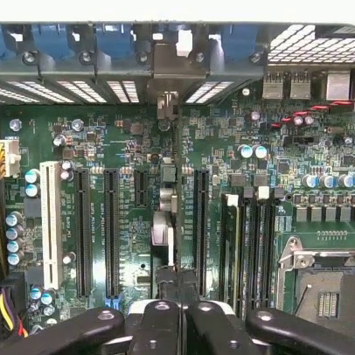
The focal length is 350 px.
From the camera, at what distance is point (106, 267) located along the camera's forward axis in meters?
0.239

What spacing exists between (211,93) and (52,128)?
114 mm

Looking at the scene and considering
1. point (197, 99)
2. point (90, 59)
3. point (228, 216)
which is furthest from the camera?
point (228, 216)

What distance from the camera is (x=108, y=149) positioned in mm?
232

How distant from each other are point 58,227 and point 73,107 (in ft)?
0.267

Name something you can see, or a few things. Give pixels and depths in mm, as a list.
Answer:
- green motherboard [131, 153]: 234 mm

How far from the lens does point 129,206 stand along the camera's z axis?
0.779 ft

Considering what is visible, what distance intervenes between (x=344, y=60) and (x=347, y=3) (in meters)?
0.122

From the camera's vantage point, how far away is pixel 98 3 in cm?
8.1

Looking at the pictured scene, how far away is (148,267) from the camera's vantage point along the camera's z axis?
0.796 feet

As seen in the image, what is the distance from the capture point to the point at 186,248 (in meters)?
0.242

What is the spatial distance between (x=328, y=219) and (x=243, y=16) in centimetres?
19.4

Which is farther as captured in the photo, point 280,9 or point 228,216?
point 228,216

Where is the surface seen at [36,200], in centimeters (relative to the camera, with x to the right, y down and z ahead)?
(-9.5, 1.5, 22.6)

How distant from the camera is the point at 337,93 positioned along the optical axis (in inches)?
8.39

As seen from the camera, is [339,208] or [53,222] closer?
[53,222]

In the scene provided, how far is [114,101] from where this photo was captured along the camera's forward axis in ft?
0.695

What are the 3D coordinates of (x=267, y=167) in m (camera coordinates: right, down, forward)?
(0.062, -0.007, 0.243)
